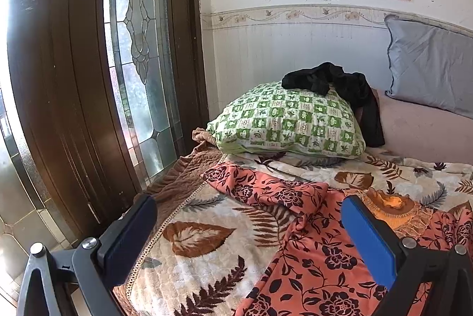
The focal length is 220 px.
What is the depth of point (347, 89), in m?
0.742
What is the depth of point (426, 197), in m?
0.475
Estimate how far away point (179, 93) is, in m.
1.111
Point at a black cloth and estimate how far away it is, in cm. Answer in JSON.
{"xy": [353, 87], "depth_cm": 73.3}
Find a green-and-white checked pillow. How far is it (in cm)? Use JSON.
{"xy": [270, 118], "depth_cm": 68.8}
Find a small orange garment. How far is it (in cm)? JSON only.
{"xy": [316, 293], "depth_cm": 29.5}
